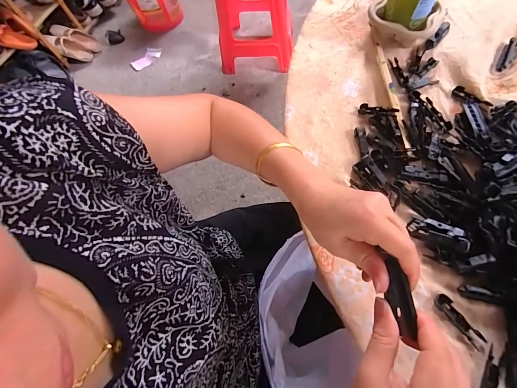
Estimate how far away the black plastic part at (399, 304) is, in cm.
22.7
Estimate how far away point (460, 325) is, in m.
0.28
